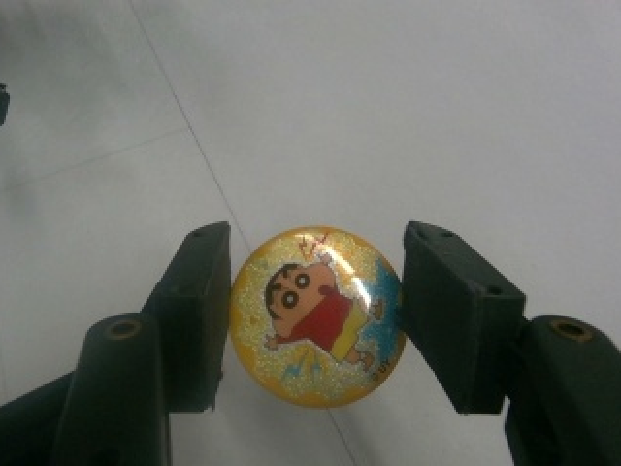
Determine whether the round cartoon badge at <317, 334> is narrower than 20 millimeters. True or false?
false
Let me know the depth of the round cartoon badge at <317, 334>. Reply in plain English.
The round cartoon badge at <317, 334> is at a depth of 83 millimeters.
